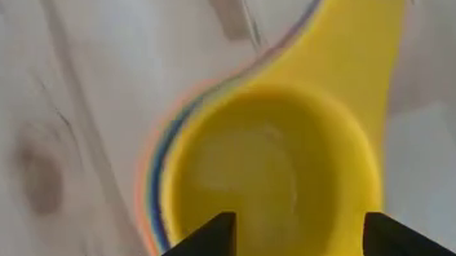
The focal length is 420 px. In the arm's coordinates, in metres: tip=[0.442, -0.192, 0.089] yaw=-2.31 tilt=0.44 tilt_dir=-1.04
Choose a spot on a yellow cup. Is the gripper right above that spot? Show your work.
Yellow cup: at (265, 188)
Where the gripper would land: (282, 221)
Offset right in the picture ≈ -0.006 m
Offset up in the picture ≈ 0.012 m
Picture right, in the arm's axes = (cos(yaw), sin(yaw)) = (cos(-2.31), sin(-2.31)) = (-0.674, -0.739)
Picture up, in the arm's axes = (-sin(yaw), cos(yaw)) = (0.739, -0.674)
Move = offset right × picture right + offset up × picture up = -0.006 × (-0.674, -0.739) + 0.012 × (0.739, -0.674) = (0.013, -0.004) m
Goal = tip + move = (0.442, -0.192) + (0.013, -0.004) = (0.455, -0.196) m
Length of the move = √(0.013² + (-0.004)²) = 0.014 m
Lined up (within 0.02 m)? 0.014 < 0.02, so yes
